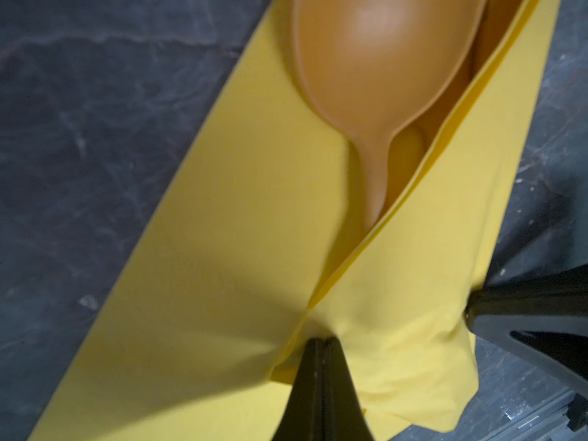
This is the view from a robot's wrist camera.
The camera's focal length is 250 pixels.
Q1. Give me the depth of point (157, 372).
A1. Looks like 82 mm.

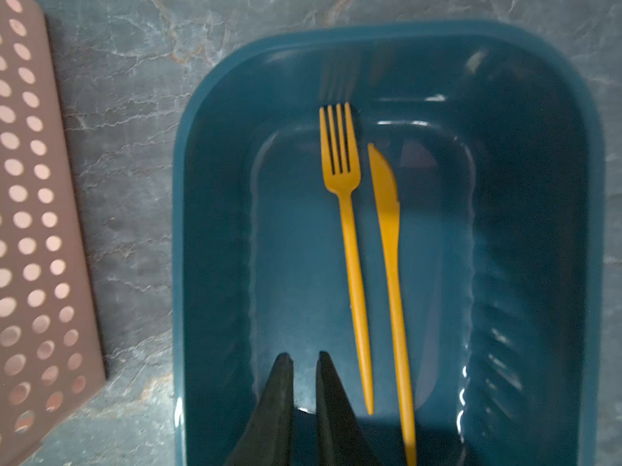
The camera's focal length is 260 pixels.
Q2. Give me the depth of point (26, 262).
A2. Looks like 149 mm.

